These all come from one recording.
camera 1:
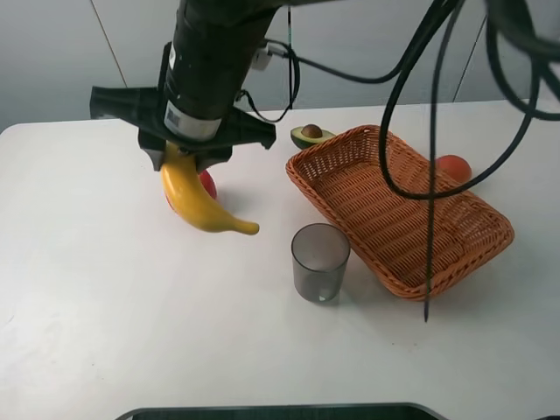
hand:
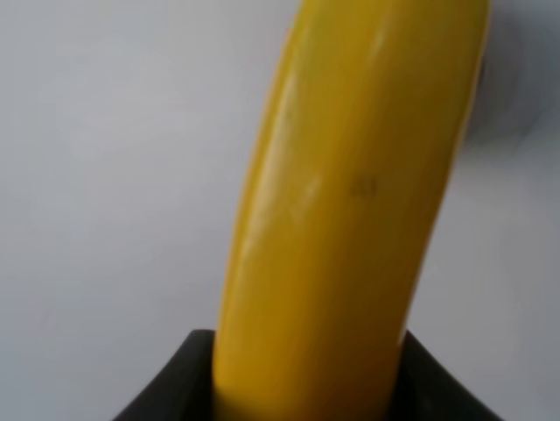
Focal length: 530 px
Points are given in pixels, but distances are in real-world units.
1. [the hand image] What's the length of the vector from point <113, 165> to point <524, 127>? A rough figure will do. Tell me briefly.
Somewhere around 242 mm.
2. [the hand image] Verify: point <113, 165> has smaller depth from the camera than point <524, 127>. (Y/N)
N
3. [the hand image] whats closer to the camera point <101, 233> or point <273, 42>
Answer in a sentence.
That would be point <273, 42>.
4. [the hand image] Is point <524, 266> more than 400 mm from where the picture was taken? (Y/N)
N
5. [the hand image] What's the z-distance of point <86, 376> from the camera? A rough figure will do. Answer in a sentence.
It's about 377 mm away.
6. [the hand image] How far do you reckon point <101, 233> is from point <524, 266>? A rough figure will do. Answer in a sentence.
They're about 257 mm apart.
